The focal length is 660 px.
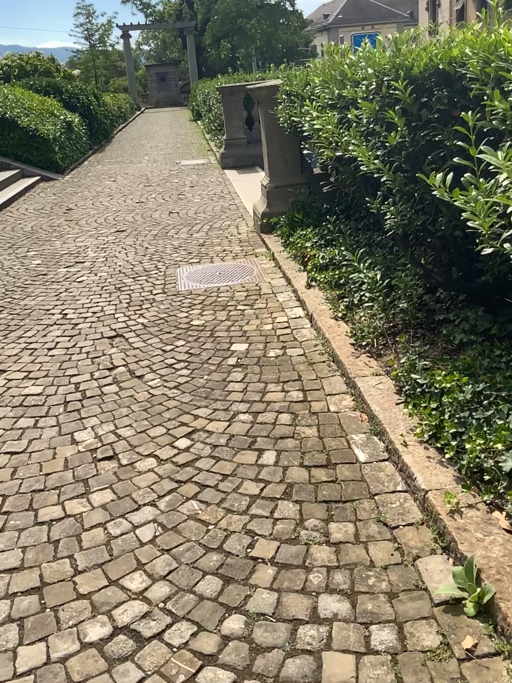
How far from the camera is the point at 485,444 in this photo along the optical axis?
231 centimetres

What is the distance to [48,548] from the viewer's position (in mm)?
2207

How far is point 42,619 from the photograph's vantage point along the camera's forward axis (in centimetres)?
192

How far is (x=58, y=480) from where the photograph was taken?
8.48ft

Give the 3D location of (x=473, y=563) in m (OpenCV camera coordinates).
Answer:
(0.62, 0.63, 1.90)

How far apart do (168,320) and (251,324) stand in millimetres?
576

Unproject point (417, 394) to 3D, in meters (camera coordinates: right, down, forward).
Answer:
(0.66, 0.22, 2.70)

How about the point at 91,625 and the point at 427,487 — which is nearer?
the point at 91,625

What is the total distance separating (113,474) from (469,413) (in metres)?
1.40

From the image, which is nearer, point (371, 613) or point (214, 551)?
point (371, 613)

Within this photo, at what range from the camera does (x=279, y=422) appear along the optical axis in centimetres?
291

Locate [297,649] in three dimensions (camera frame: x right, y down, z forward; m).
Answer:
(0.11, 0.81, 1.76)

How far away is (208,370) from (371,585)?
1736mm

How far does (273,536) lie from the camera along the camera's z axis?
220 centimetres

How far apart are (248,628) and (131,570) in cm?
45

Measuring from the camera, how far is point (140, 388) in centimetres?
333

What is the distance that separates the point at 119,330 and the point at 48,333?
48 cm

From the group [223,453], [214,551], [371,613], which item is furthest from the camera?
[223,453]

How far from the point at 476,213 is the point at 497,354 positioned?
2.89ft

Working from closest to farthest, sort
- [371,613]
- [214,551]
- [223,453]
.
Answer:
[371,613]
[214,551]
[223,453]

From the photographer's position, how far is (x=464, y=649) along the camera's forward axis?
1.69 m

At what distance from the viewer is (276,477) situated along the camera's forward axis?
98.9 inches
